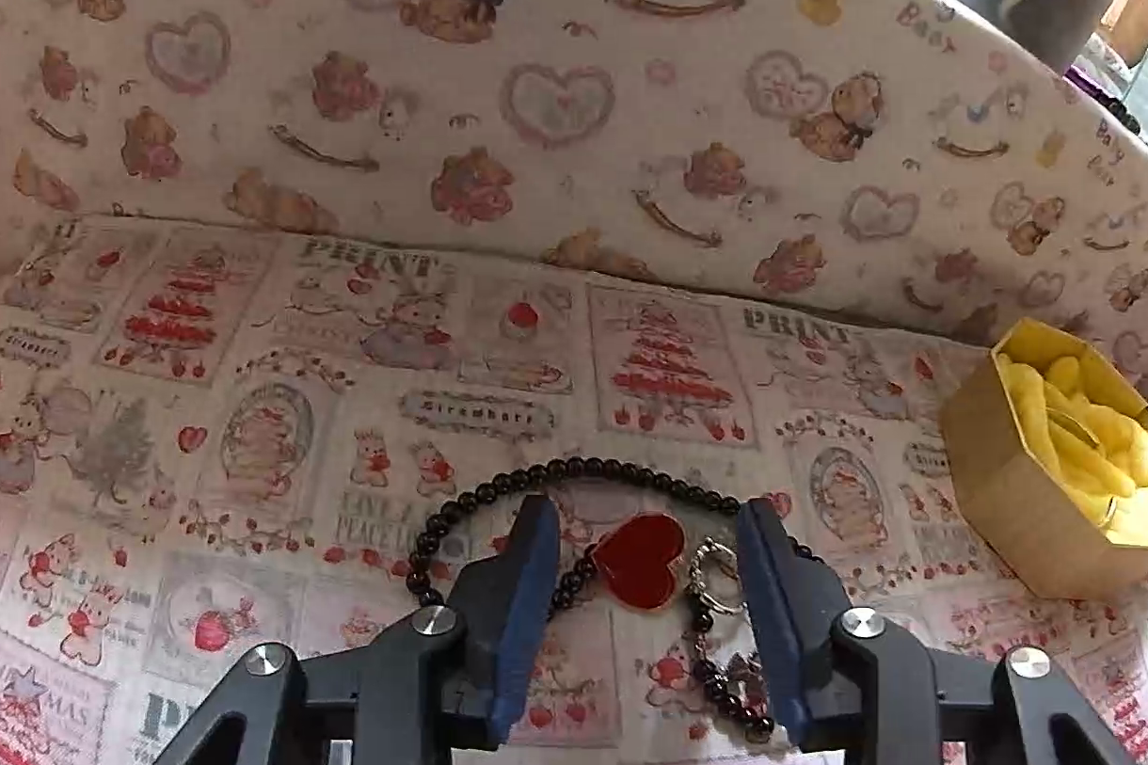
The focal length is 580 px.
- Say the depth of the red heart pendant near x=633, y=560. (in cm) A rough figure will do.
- Estimated at 14 cm.
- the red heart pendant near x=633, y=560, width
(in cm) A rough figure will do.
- 2 cm or so.
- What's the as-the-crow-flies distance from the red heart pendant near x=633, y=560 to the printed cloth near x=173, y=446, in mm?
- About 131 mm apart.
